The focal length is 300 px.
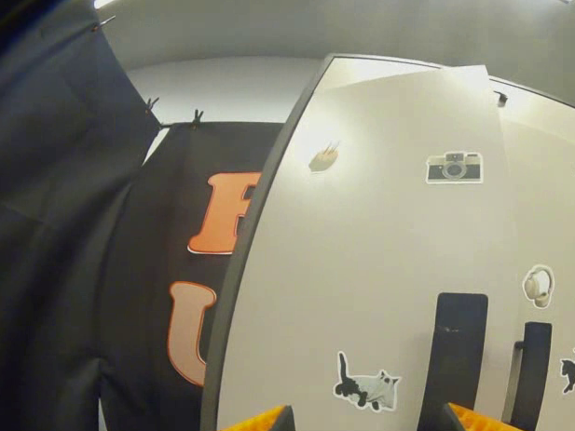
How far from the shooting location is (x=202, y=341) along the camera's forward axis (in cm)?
76.8

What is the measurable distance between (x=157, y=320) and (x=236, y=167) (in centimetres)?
62.0

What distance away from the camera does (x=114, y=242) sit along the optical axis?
0.877 m

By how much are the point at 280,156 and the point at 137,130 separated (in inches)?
36.41

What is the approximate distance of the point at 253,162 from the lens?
102.0cm

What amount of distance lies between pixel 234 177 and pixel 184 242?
0.289m

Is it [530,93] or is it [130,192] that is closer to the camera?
[530,93]

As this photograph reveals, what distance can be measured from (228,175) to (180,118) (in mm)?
495

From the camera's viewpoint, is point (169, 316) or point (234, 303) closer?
point (234, 303)

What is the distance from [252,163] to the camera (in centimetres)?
101.9

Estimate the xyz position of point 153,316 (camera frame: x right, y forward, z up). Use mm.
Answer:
(-443, 827, -329)

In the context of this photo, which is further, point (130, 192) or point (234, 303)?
point (130, 192)

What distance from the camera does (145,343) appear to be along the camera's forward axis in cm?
79.1

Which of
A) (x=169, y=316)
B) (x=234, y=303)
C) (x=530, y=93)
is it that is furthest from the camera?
(x=169, y=316)

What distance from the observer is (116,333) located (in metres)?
0.767

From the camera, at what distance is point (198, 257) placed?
2.902 feet

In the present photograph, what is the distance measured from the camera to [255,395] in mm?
224

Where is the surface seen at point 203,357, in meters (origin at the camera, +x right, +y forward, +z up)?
(-0.268, 0.748, -0.442)

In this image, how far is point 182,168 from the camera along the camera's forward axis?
104.8cm

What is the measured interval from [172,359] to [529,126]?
1064 mm

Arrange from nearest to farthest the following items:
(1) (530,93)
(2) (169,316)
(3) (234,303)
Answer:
(3) (234,303), (1) (530,93), (2) (169,316)

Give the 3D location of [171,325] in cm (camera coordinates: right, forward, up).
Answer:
(-37.1, 80.6, -35.1)

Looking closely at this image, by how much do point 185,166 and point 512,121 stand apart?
3.284 ft
